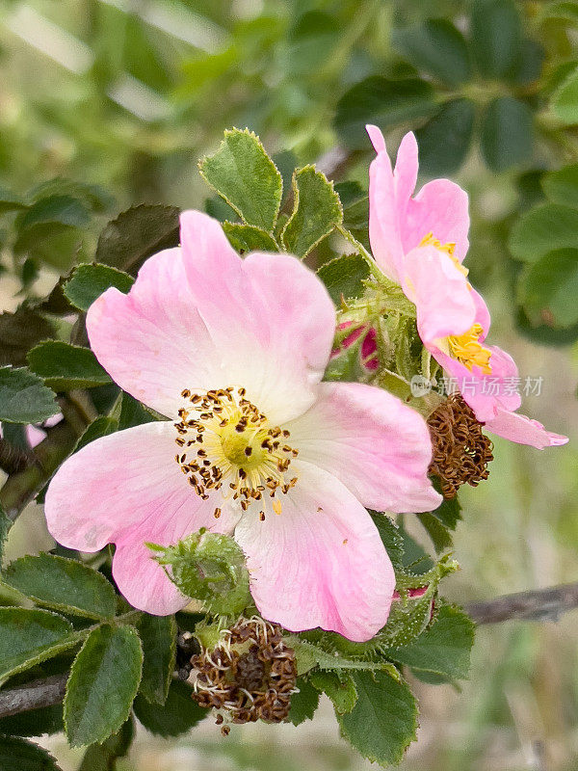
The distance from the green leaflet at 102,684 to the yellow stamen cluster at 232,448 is 3.0 centimetres.
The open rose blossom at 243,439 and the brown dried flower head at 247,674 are 2.5 centimetres apart.
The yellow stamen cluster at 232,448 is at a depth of 13.5 centimetres.
